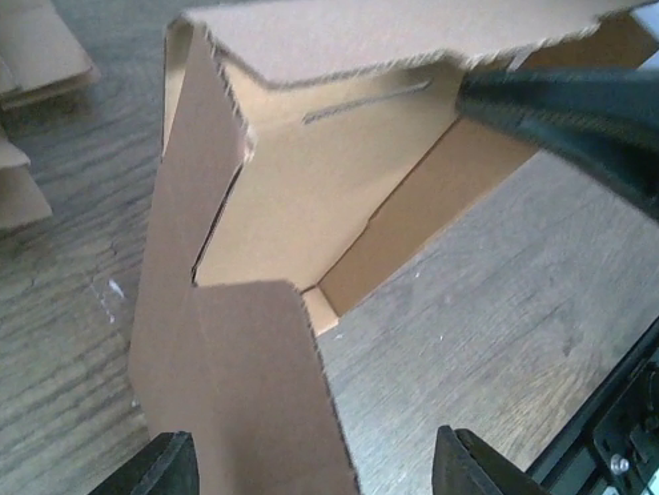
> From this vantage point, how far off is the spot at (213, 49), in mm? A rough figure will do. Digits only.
95
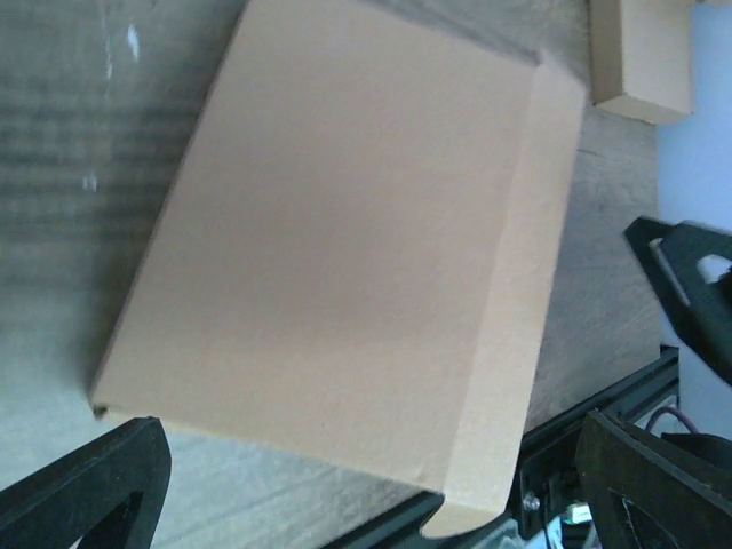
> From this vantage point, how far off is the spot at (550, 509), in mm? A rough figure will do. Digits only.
387
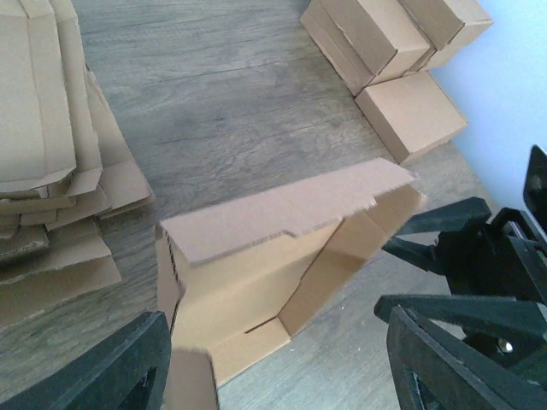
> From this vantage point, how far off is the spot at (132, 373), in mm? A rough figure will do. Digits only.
72
